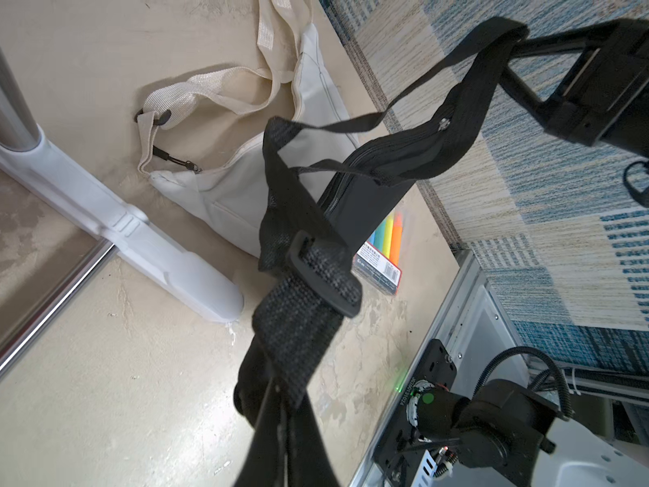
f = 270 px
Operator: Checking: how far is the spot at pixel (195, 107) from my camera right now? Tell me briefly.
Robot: The depth is 27.7 cm.
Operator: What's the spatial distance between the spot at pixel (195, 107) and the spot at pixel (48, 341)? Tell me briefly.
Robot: Approximately 24.0 cm.
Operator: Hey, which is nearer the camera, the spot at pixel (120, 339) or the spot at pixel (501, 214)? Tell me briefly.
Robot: Going with the spot at pixel (120, 339).
